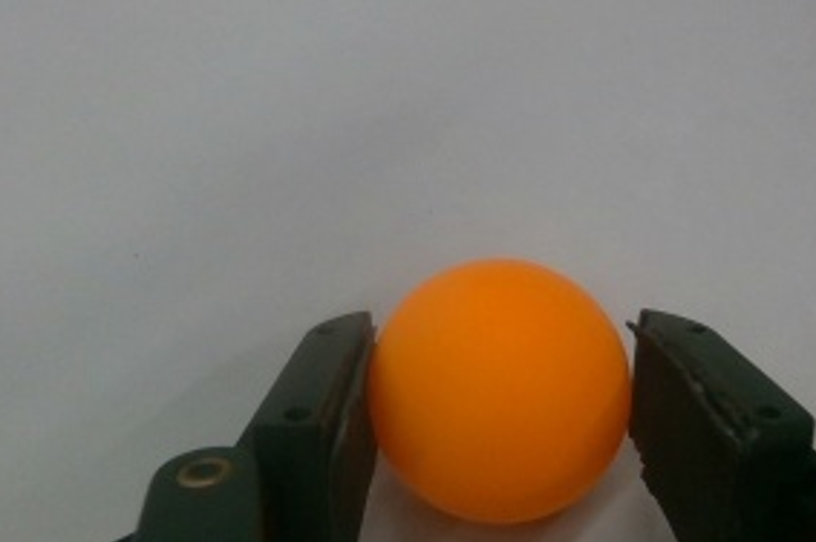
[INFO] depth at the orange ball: 7.9 centimeters
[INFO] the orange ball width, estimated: 3.5 centimeters
